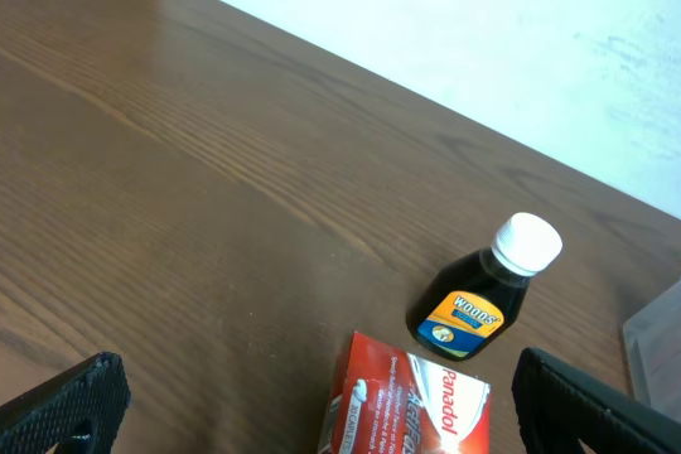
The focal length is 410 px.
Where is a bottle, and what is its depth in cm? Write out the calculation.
Position in the image: (463, 313)
Edges: (463, 258), (514, 319)
Size in pixels = sqrt((514 - 463)**2 + (319 - 258)**2) = 80 px
Physical size ~ 4.7 cm
Depth = focal length * physical size / size in pixels = 410 * 4.7 / 80 = 24.1 cm
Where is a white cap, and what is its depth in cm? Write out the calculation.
Position in the image: (527, 244)
Edges: (505, 223), (547, 265)
Size in pixels = sqrt((547 - 505)**2 + (265 - 223)**2) = 59 px
Physical size ~ 3.1 cm
Depth = focal length * physical size / size in pixels = 410 * 3.1 / 59 = 21.5 cm
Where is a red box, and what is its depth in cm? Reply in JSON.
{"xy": [406, 407], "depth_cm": 21.3}
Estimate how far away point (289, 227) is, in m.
0.331
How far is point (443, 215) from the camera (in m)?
0.399
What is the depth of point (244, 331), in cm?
25.7
